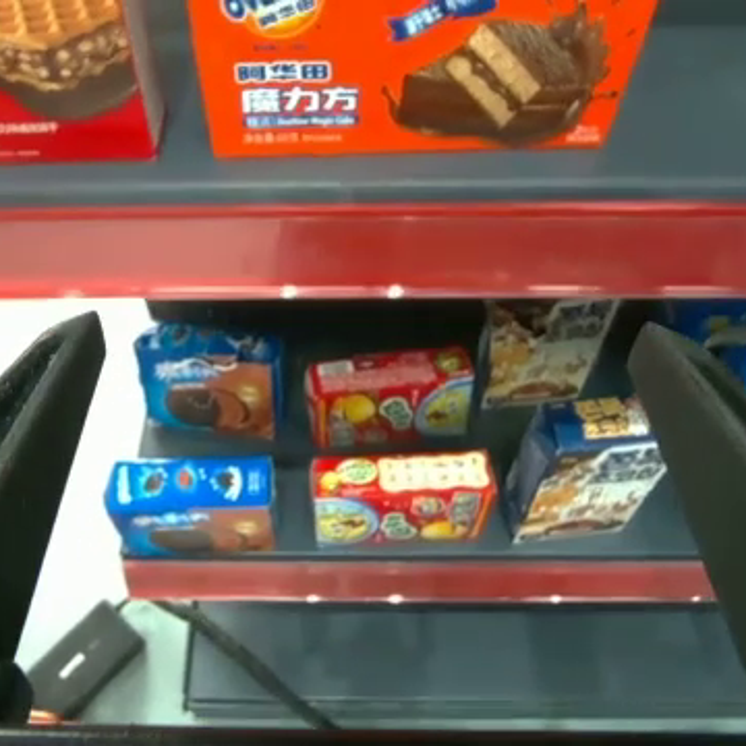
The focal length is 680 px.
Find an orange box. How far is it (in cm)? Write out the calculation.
Location: (338, 75)
Endpoints: (202, 78), (626, 78)
Span in the image = 626 − 202 = 424 px
Real span ≈ 16.2 cm
Distance = focal length × real span / span in the image = 680 × 16.2 / 424 = 26.0 cm
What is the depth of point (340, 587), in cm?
59.8
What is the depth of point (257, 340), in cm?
60.1
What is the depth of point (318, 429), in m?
0.623
